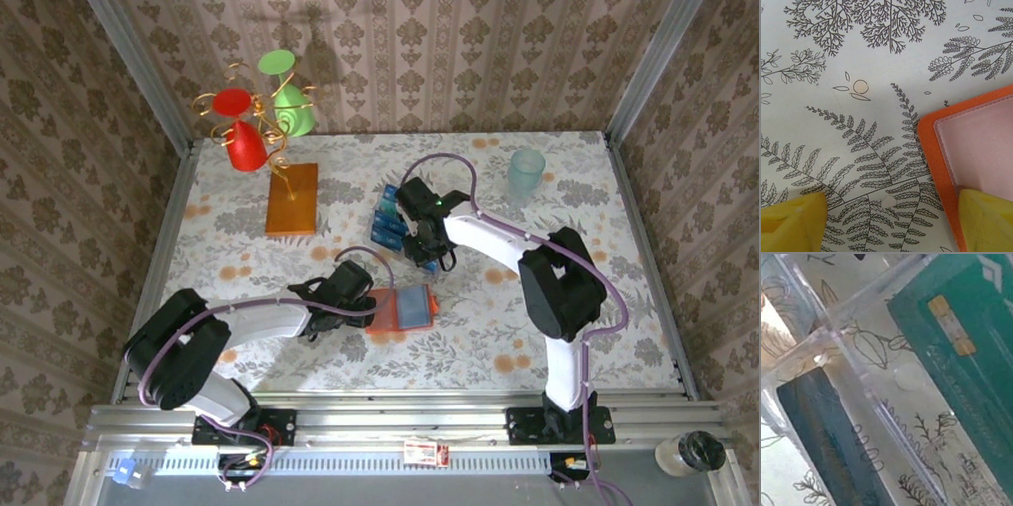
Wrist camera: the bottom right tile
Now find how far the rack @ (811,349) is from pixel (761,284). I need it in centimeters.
around 2.1 cm
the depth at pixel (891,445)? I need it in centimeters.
around 13.5 cm
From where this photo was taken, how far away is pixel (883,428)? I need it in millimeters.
around 135 mm
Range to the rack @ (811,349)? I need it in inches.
around 5.2 in
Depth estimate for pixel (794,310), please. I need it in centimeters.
around 13.2 cm
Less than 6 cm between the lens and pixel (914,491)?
no
